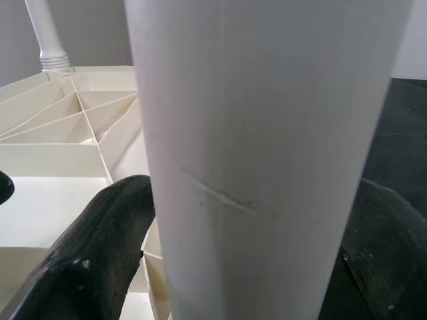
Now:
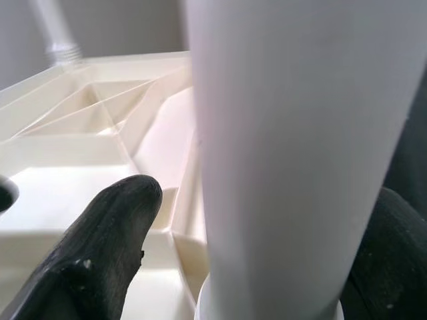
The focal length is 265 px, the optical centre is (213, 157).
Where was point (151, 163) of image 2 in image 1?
hidden
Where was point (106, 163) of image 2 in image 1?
[86, 174]
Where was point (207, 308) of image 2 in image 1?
out of view
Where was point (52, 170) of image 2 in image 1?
[28, 179]
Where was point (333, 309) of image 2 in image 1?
out of view
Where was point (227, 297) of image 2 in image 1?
out of view
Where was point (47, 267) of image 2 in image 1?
on the gripper
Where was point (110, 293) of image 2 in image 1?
on the gripper
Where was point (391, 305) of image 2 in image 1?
on the gripper
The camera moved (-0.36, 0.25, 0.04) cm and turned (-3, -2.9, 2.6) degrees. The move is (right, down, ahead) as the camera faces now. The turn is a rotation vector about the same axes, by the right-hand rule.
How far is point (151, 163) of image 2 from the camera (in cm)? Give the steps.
In image 1: hidden, so can't triangulate
Depth ≈ 24.4 cm
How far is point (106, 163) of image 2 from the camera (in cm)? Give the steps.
In image 1: (86, 174)
Lens distortion: small
With the camera's turn undone = (86, 174) rotated by (3, 2.9, -2.6) degrees = (103, 165)
Disparity in x = 103 - 106 = -3 px, too small to triangulate
Depth ≈ 25.5 cm
